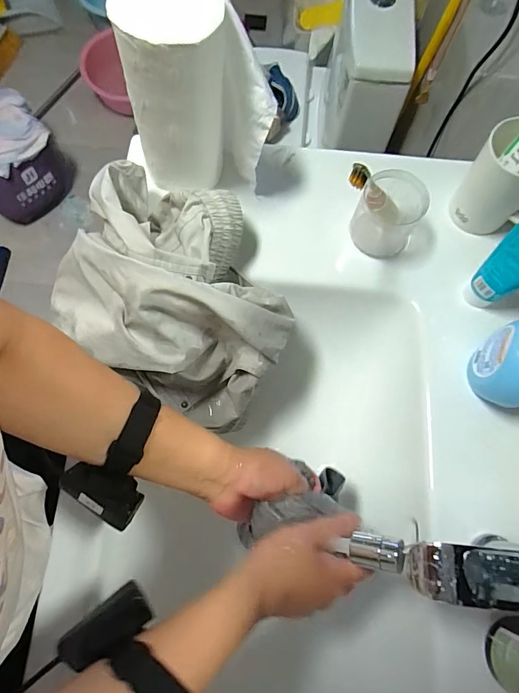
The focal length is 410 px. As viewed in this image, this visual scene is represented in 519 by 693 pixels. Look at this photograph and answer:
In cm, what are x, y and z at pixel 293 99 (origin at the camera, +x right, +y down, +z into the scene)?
(8.2, -63.2, 112.4)

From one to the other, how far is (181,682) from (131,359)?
276mm

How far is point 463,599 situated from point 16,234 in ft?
5.41

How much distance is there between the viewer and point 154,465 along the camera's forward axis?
34.3cm

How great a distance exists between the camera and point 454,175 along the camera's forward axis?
0.57 m

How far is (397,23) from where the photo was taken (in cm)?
94.5

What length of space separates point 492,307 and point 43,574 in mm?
574

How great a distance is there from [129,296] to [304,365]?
0.893ft

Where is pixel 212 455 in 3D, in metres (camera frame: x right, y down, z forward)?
(-0.044, 0.100, 0.365)

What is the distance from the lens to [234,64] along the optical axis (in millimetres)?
436

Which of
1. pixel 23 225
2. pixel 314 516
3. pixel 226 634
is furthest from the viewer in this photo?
pixel 23 225

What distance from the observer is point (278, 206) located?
56.6 centimetres

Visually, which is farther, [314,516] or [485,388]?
[485,388]

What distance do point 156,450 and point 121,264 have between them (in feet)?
0.59

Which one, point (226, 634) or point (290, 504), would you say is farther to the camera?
point (290, 504)

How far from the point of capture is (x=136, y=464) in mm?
340

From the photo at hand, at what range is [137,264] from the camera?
1.273 feet

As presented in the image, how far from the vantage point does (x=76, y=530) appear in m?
0.41

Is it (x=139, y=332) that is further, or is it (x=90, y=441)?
(x=139, y=332)

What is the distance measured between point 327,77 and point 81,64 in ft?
3.64

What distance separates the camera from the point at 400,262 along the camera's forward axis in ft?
1.78

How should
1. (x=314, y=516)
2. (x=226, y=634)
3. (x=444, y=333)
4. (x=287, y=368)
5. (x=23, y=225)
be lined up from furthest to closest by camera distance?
(x=23, y=225) > (x=287, y=368) > (x=444, y=333) > (x=314, y=516) > (x=226, y=634)

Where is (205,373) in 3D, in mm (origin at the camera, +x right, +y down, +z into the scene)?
(-63, 32, 466)
